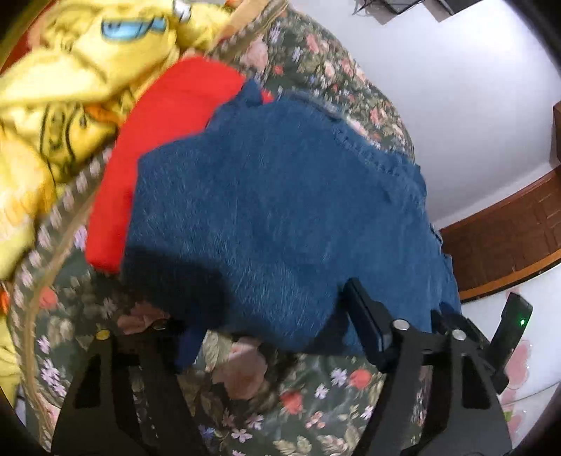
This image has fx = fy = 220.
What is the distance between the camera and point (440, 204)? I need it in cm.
173.1cm
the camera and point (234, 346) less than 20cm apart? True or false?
True
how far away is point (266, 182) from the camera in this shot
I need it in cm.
11.1cm
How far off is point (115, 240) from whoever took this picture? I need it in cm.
8.9cm
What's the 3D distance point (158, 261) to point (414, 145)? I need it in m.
1.745m
